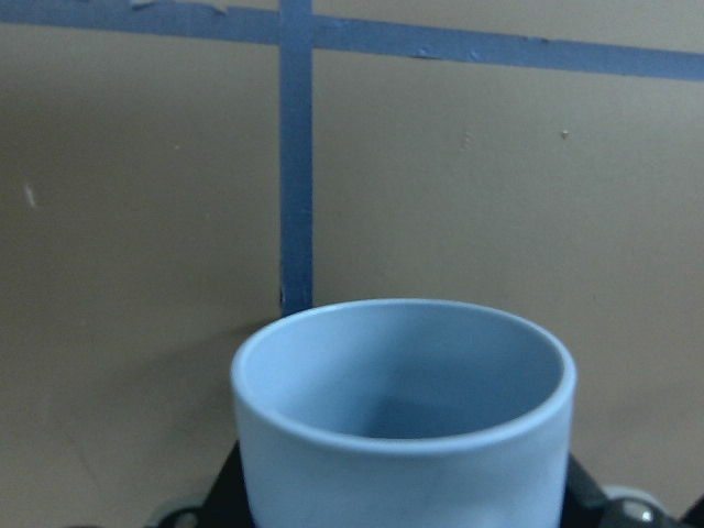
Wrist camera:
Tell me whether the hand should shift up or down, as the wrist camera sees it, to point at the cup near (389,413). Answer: up
